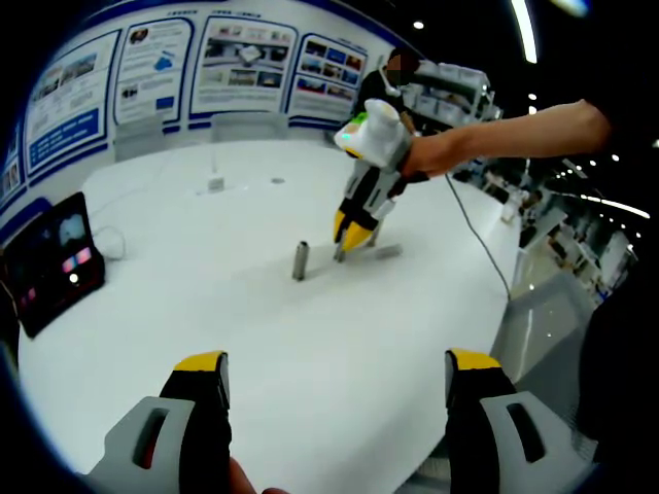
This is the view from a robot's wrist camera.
Q1. Say how far the surface at (455, 312) is from the surface at (385, 210). In centimetres, please. Answer in JSON.
A1. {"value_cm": 19.4}

Q2. What distance is the surface at (385, 210) from the camera at in centimetres? Answer in JSON.
A2. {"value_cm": 26.8}

Q3. Is it the case that the surface at (248, 96) is closer to the camera than the surface at (454, 132)? Answer in JSON.
A3. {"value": false}

Q4. Which is the more distant of the surface at (339, 393) and the surface at (455, 312)? Answer in JSON.
A4. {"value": "surface at (455, 312)"}

Q5. Camera distance of the surface at (295, 274) in centimetres? Answer in JSON.
A5. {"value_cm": 28.1}

Q6. Give me the depth of the surface at (181, 404). In centimetres, please. Answer in JSON.
A6. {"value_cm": 5.0}

